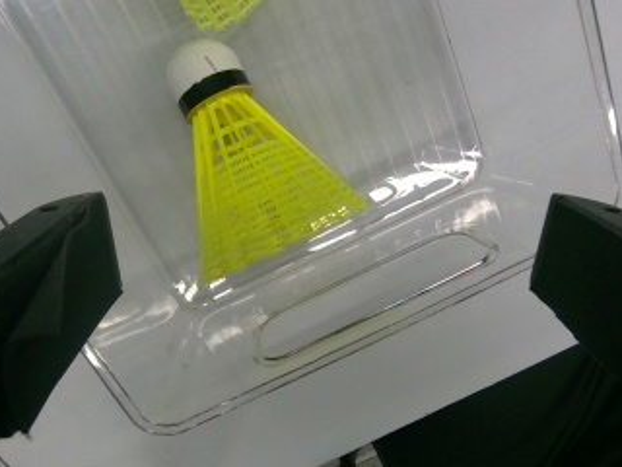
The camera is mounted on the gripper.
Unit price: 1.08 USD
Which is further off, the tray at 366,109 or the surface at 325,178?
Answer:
tray at 366,109
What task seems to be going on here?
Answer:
Picking up or placing sports items
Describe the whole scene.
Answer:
A clear plastic container with a slotted handle rests on a pale surface. Inside it is a bright yellow shuttlecock with a white tip and a dark band, and part of another yellow mesh item shows at the top edge. Two dark gripper fingers come in from the left and right sides.
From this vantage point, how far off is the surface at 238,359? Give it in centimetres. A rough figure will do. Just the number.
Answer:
21
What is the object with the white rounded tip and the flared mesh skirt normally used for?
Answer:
Playing badminton
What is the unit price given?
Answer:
The unit price is 1.08 USD.
